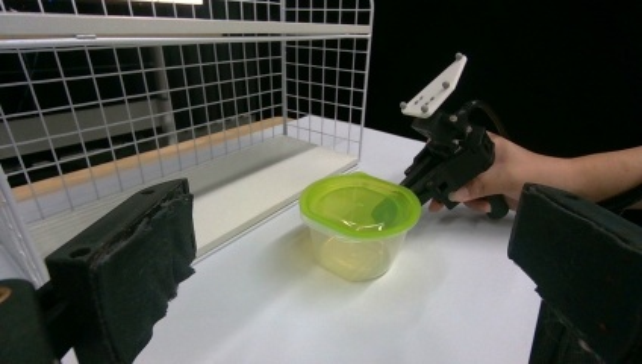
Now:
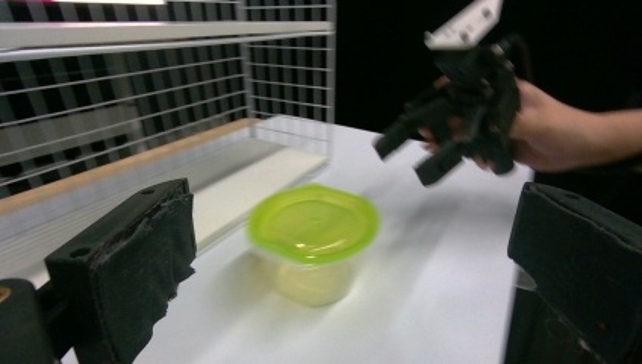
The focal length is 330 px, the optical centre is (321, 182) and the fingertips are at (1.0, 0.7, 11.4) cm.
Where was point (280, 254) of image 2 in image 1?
[331, 228]
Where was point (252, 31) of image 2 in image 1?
[291, 30]
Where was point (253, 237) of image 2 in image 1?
[306, 213]
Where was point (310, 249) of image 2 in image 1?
[357, 226]
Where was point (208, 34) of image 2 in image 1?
[250, 31]
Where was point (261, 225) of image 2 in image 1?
[312, 204]
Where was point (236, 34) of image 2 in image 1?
[277, 33]
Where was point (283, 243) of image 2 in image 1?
[333, 219]
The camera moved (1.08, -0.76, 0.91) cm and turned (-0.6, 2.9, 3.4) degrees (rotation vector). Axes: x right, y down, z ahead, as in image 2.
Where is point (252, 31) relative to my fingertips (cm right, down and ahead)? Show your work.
Match in image 1: (291, 30)
Lens distortion: small
Without the rotation = (291, 30) rotated by (0.6, -2.9, -3.4) degrees = (265, 27)
Shift in x = 265 − 252 = 13 px
Pixels from centre = 265 − 321 = -56 px
Depth = (focal length × move right − pixels from centre × move ahead) ÷ shift = (330 × 1.08 − (-56) × 0.91) ÷ 13 = (356.4 − (-50.96)) ÷ 13 = 407.36 ÷ 13 = 31.3 cm
Right of the camera = (x − centre x) × depth ÷ focal length = (252 − 321) × 31.3 ÷ 330 = -6.5 cm
Down from the camera = (y − centre y) × depth ÷ focal length = (31 − 182) × 31.3 ÷ 330 = -14.3 cm
From the fingertips = (right, down, depth) − fingertips = (-6.5, -14.3, 31.3) − (1.0, 0.7, 11.4) = (-7.5, -15.0, 19.9) cm
Between the fingers? no
